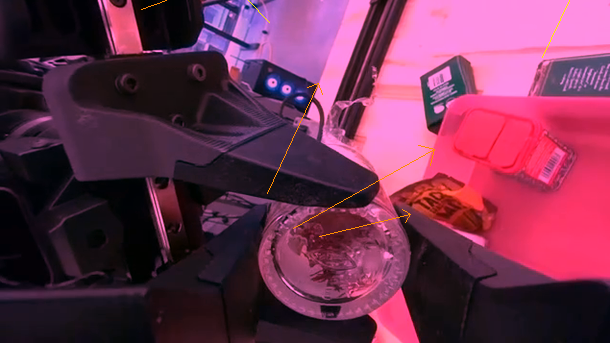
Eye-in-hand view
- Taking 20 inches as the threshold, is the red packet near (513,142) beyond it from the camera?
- no
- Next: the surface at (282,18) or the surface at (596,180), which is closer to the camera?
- the surface at (596,180)
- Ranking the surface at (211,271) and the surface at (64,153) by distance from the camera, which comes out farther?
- the surface at (64,153)
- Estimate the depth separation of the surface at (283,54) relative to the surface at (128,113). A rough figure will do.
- ~126 inches
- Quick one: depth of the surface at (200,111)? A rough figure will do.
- ~4 inches
